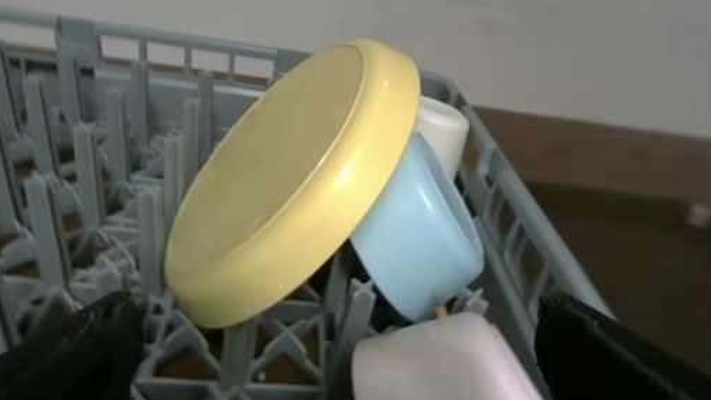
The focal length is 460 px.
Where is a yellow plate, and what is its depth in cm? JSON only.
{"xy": [287, 184], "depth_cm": 19.6}
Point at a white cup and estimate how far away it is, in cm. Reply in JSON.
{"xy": [441, 123], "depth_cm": 33.7}
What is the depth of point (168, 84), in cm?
41.7
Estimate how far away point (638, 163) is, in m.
0.585
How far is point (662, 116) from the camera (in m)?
0.698
